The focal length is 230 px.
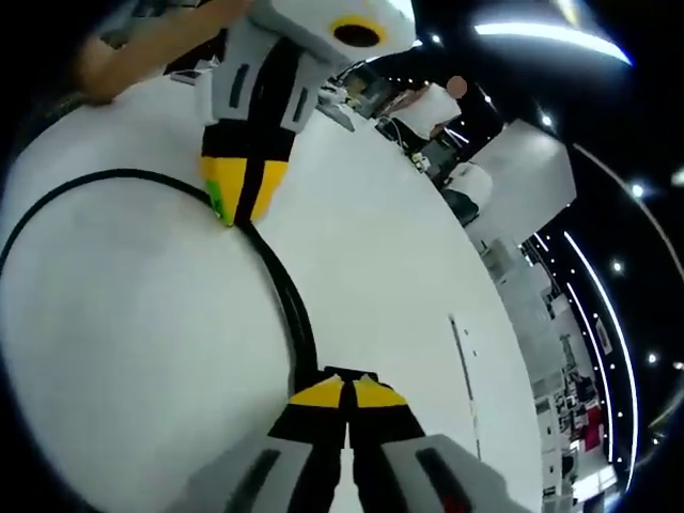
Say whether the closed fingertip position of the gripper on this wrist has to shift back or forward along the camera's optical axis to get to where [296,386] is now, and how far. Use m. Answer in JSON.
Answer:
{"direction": "back", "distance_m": 0.022}

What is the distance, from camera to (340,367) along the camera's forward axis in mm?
131

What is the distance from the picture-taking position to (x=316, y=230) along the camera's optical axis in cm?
19.6

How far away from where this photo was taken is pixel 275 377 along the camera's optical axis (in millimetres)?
101

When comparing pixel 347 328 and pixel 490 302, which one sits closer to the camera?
pixel 347 328

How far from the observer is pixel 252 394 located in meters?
0.09

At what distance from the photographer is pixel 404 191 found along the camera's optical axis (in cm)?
52.0

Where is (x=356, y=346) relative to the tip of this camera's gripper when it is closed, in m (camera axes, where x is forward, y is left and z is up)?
(0.021, 0.004, 0.004)

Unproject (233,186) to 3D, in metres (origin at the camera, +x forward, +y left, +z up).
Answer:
(0.114, 0.066, 0.050)

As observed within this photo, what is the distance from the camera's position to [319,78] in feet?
0.35

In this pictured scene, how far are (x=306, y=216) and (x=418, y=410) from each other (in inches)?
7.57

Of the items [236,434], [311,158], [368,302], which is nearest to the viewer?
[236,434]

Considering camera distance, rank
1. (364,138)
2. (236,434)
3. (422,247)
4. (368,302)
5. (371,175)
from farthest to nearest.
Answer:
1. (364,138)
2. (371,175)
3. (422,247)
4. (368,302)
5. (236,434)

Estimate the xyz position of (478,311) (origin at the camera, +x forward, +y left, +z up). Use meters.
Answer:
(0.388, -0.265, -0.080)

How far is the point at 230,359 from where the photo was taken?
9.2 centimetres

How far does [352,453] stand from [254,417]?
0.06 meters

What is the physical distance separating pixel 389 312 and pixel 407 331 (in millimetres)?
26

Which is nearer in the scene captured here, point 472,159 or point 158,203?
point 158,203

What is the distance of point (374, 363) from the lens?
14.9cm

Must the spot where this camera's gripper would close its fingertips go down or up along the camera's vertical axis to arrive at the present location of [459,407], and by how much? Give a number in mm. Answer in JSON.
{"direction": "down", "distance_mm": 87}

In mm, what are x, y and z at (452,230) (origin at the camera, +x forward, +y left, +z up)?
(696, -365, 139)

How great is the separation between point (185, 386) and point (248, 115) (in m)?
0.14

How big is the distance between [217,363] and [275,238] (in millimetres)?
97

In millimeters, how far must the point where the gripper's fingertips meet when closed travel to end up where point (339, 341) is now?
23

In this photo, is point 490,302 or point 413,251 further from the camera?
point 490,302

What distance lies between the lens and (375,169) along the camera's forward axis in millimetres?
473

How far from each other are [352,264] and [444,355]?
0.14 meters
